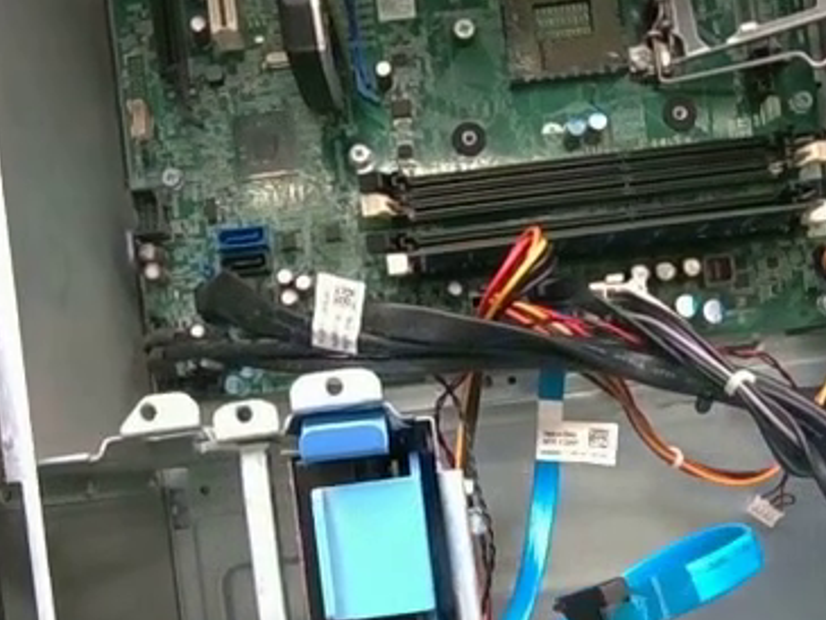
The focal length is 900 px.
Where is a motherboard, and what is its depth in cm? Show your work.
Pixel: (376, 82)
Edge pixels: (123, 112), (822, 112)
Size in the image = 822 - 123 = 699 px
True size ≈ 24.5 cm
Depth = focal length * true size / size in the image = 900 * 24.5 / 699 = 31.5 cm
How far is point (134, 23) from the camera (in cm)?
31.6
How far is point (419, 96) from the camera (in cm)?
31.6
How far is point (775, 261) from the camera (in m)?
0.316
